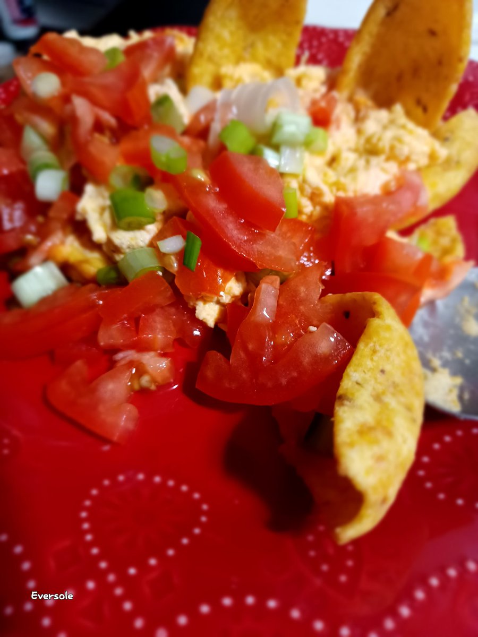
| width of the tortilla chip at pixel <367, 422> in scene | 2.3 centimeters |
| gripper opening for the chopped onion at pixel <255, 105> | 1.2 centimeters |
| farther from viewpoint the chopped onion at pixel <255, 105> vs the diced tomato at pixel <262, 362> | the chopped onion |
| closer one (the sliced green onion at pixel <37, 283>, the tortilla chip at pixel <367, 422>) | the tortilla chip |
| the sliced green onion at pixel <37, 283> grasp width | 0.7 centimeters |
